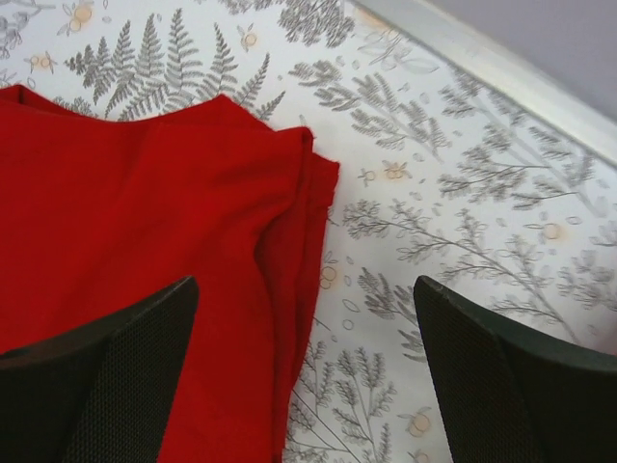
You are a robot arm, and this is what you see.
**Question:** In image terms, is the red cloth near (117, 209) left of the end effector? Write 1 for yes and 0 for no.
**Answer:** 1

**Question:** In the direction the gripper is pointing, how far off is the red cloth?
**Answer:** 0.074m

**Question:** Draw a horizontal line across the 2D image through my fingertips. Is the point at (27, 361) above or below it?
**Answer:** below

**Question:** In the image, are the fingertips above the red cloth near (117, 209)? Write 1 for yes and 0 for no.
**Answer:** 0

